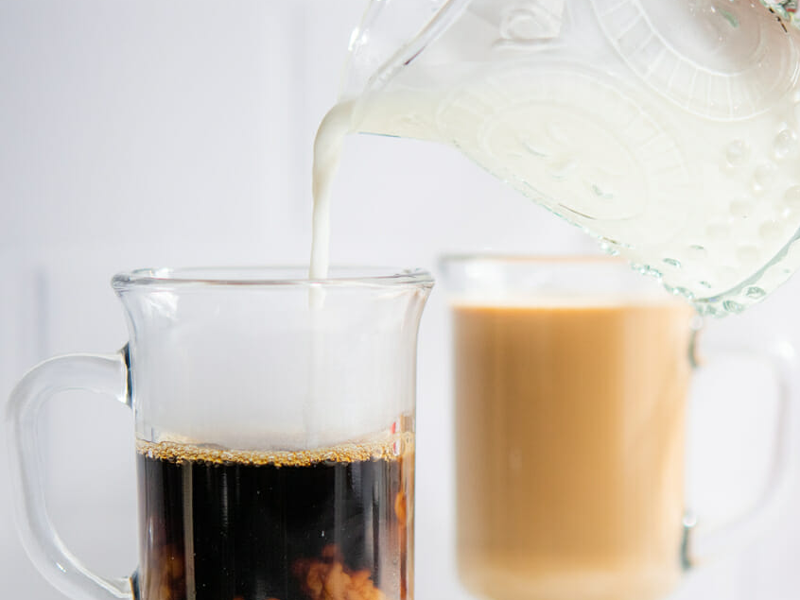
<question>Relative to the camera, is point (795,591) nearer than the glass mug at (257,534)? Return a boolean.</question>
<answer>false</answer>
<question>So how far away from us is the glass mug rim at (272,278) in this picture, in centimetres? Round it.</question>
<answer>About 63 centimetres from the camera.</answer>
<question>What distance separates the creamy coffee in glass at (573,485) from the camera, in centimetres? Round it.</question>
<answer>Somewhere near 67 centimetres.</answer>
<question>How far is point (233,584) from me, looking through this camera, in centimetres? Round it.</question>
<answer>Point (233,584) sits about 58 centimetres away.</answer>
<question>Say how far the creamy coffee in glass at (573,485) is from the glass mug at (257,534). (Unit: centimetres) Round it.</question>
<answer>Close to 12 centimetres.</answer>
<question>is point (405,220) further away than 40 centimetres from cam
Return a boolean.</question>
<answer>true</answer>
